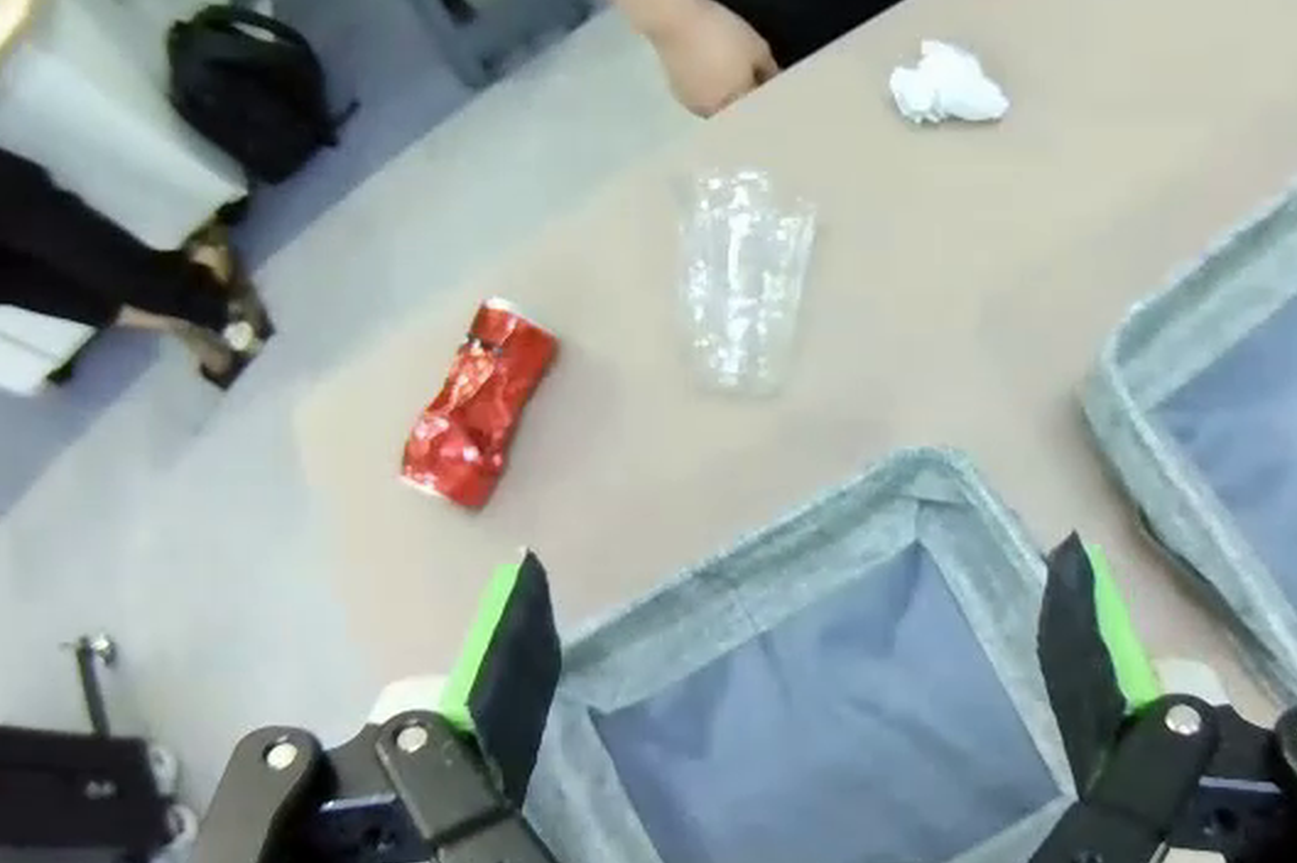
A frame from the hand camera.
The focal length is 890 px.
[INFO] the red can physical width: 5.3 cm.
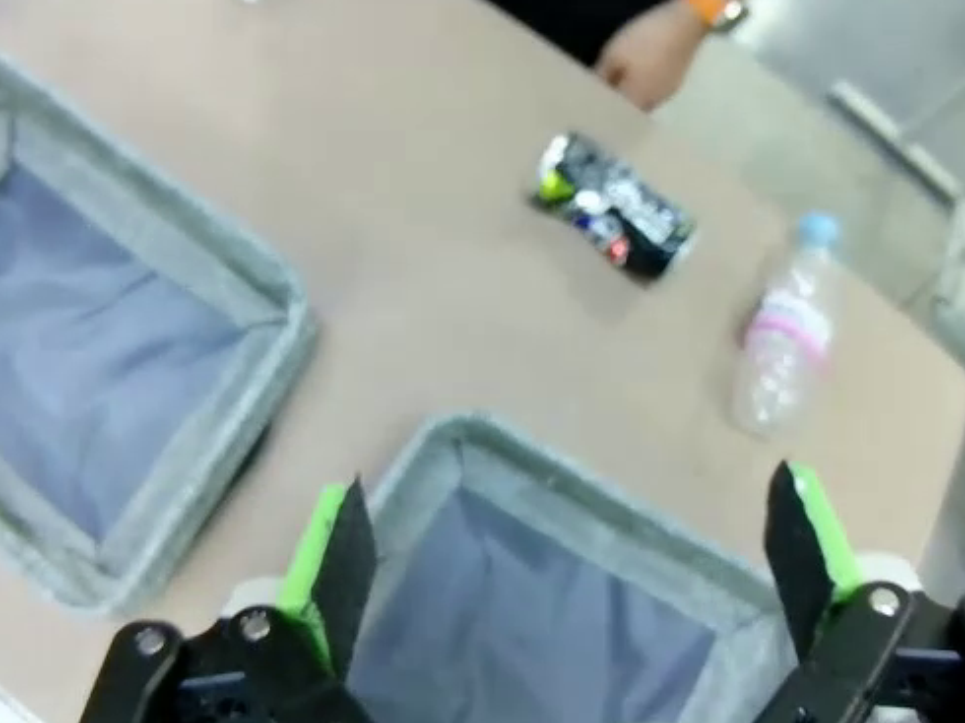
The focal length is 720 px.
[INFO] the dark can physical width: 5.5 cm.
